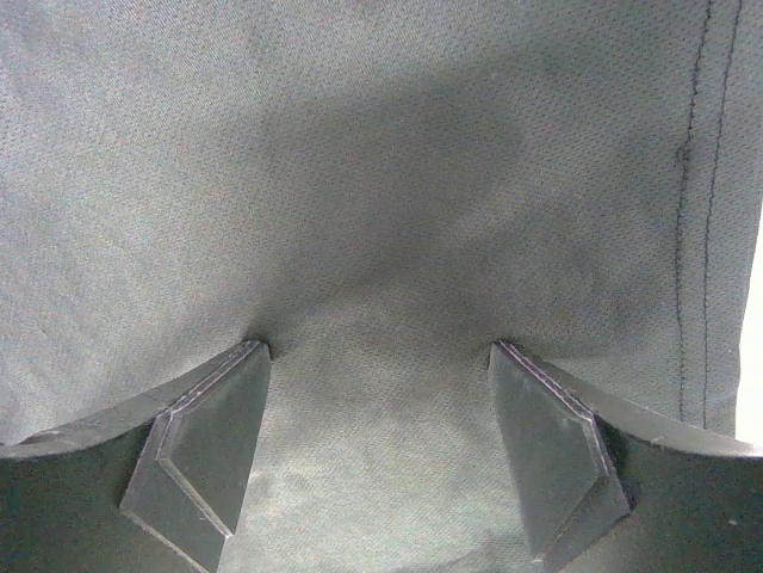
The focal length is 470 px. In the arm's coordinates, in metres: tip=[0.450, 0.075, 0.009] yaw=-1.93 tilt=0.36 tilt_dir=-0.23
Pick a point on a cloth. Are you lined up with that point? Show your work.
Cloth: at (377, 190)
Going straight down, the gripper lands at: (369, 344)
Offset right in the picture ≈ 0.002 m
Offset up in the picture ≈ 0.050 m
Picture right, in the arm's axes = (cos(yaw), sin(yaw)) = (cos(-1.93), sin(-1.93)) = (-0.352, -0.936)
Picture up, in the arm's axes = (-sin(yaw), cos(yaw)) = (0.936, -0.352)
Move = offset right · picture right + offset up · picture up = 0.002 · (-0.352, -0.936) + 0.050 · (0.936, -0.352) = (0.046, -0.019) m
New position = tip + move = (0.450, 0.075) + (0.046, -0.019) = (0.496, 0.056) m
Distance to move = √(0.046² + (-0.019)²) = 0.050 m
Lined up (within 0.02 m)? 0.050 ≥ 0.02, so no
